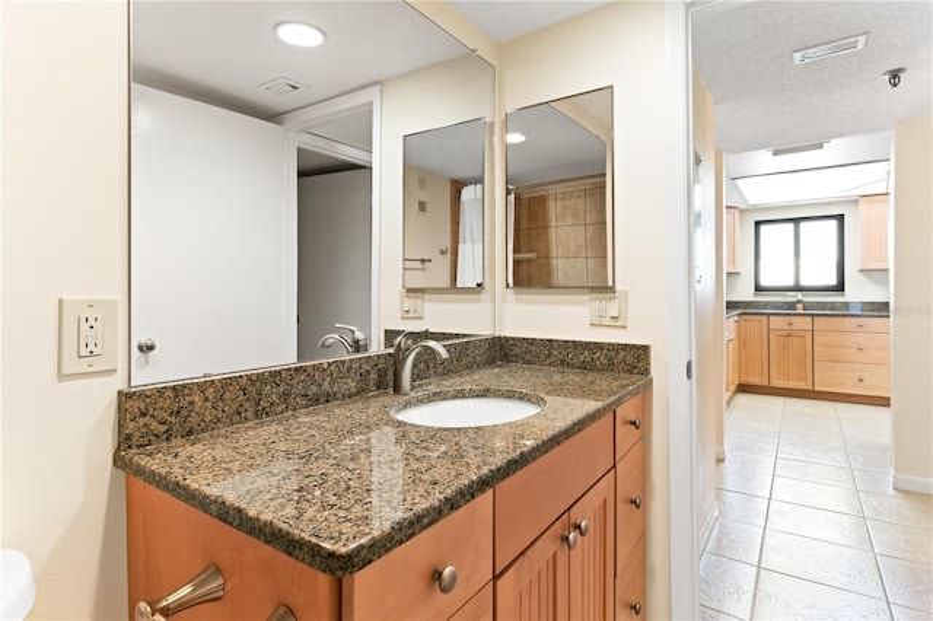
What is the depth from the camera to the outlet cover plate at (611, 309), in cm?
167.8
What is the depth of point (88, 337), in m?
0.824
